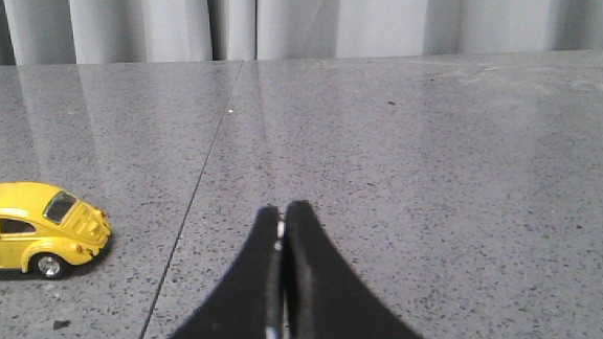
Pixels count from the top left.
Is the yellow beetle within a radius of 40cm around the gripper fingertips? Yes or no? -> yes
